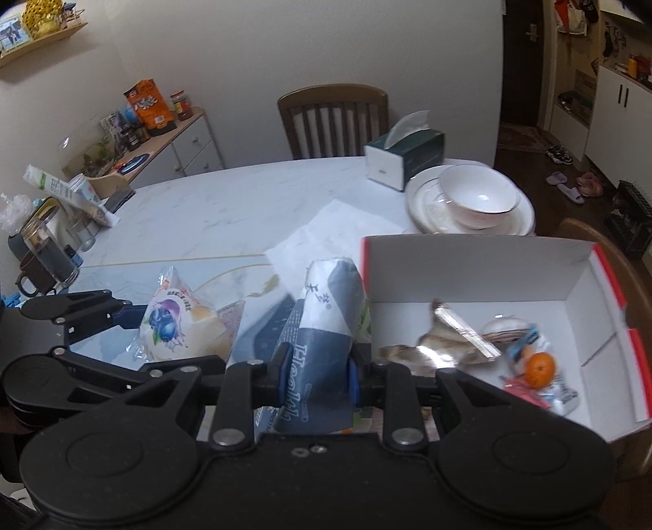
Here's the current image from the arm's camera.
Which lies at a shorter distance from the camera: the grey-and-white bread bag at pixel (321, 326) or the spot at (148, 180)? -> grey-and-white bread bag at pixel (321, 326)
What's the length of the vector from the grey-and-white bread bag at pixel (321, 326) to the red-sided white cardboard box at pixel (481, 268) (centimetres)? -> 26.2
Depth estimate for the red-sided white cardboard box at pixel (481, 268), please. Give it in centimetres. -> 30.2
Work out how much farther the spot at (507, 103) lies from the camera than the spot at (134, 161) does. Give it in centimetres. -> 121.5
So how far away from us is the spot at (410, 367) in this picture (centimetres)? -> 27.9
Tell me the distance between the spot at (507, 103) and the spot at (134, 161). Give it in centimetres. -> 298.1
